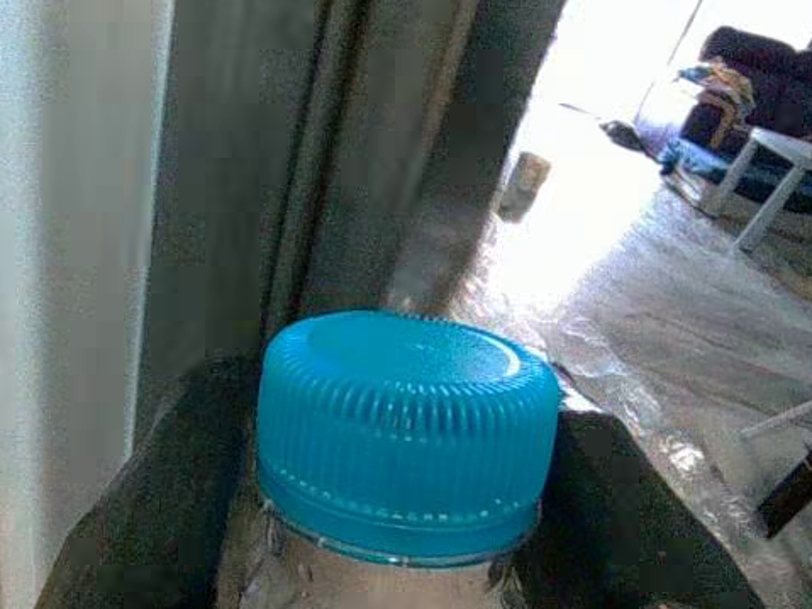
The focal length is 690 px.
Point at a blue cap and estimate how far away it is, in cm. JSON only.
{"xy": [406, 431], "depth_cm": 5.9}
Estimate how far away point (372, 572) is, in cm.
6.5
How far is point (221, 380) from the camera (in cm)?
8.1
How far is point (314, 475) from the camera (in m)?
0.063
